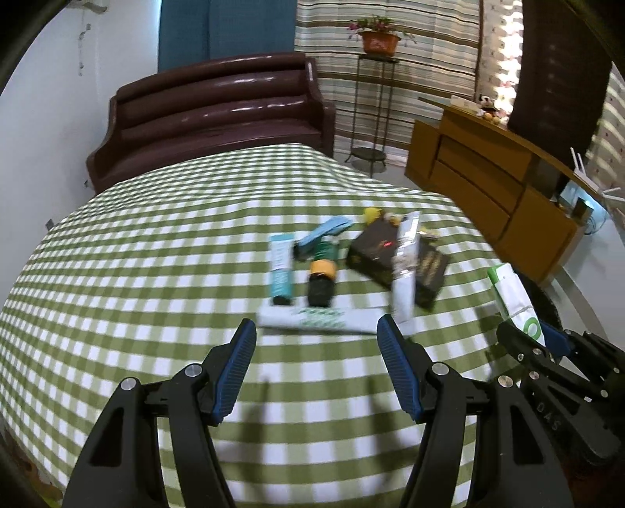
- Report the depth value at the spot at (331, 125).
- 1.446 m
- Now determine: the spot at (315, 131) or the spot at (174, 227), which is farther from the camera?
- the spot at (315, 131)
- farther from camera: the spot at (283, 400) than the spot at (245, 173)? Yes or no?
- no
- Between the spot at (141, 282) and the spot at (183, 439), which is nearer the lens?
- the spot at (183, 439)
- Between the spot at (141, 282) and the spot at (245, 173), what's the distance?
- 0.277 m
